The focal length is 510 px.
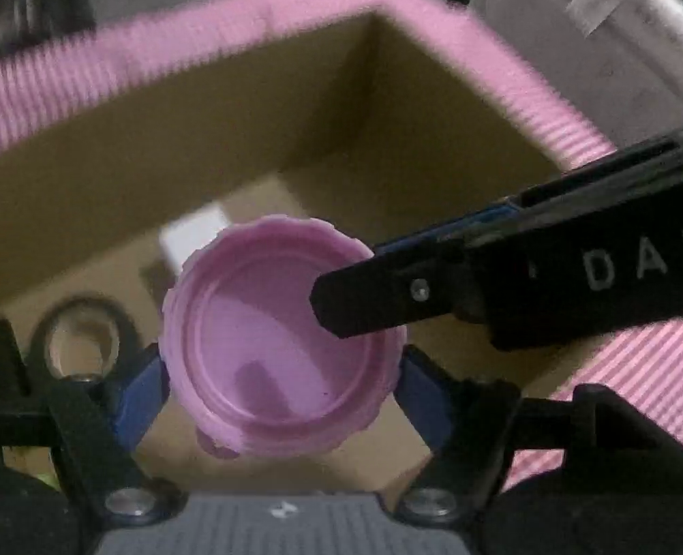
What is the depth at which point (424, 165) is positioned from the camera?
317 mm

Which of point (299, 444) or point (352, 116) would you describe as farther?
point (352, 116)

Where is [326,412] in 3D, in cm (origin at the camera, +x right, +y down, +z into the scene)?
(-0.4, 3.8, 14.0)

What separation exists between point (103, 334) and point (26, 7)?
0.964 metres

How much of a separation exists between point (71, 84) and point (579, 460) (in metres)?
0.419

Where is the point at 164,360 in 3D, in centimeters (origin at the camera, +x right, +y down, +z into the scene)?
(-4.6, 2.2, 12.6)

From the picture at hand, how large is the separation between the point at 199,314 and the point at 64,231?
179 millimetres

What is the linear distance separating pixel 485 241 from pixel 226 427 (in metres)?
0.084

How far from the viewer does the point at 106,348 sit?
26.0 cm

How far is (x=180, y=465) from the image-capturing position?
0.244 meters

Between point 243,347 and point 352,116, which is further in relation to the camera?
point 352,116

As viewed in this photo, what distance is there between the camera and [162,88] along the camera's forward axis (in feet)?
0.783

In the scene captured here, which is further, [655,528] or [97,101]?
[97,101]

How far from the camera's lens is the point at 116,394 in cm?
10.1

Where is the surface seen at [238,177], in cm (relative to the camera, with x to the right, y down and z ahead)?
(-6.7, -6.5, 32.5)

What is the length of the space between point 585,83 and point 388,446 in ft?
2.044

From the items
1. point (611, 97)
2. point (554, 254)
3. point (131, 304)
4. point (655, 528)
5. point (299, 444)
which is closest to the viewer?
point (655, 528)

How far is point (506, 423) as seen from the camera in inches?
3.46

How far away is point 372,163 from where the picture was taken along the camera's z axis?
0.360 metres

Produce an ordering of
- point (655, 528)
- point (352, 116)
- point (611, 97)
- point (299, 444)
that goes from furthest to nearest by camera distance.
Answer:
point (611, 97), point (352, 116), point (299, 444), point (655, 528)

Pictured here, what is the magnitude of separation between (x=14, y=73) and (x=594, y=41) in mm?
697

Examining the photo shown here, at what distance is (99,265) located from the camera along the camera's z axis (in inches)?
11.61

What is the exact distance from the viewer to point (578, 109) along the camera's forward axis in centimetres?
68.0
